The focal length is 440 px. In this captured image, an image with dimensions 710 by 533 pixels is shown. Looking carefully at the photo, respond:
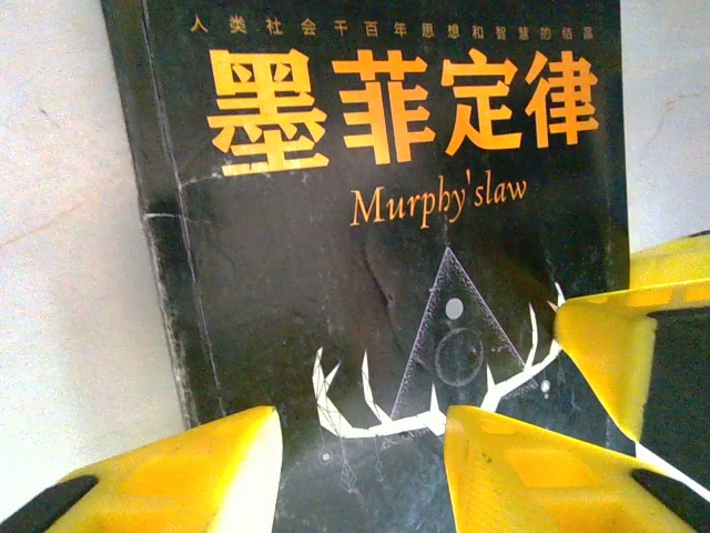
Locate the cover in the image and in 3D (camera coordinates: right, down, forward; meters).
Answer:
(377, 222), at (0.006, -0.011, 0.115)

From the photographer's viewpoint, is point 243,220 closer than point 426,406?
Yes

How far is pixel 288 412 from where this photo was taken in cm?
10.8

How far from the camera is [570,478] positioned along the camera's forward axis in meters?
0.069

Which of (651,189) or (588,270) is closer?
(588,270)

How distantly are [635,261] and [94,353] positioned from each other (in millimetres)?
168

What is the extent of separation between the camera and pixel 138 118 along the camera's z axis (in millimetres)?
95

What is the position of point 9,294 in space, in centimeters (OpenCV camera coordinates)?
(-7.5, 0.6, 9.3)

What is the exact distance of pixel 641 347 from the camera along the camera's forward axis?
0.106 meters

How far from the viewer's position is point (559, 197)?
0.456 feet

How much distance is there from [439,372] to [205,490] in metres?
0.079

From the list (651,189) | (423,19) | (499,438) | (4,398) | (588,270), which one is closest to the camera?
(499,438)

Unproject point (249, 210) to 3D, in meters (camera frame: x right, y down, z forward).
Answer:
(-0.025, -0.013, 0.102)

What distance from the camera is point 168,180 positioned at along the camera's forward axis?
0.096 m

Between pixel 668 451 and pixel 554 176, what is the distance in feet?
0.269

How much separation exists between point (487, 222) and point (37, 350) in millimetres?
119

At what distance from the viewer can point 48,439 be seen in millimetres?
98

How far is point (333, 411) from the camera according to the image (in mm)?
113
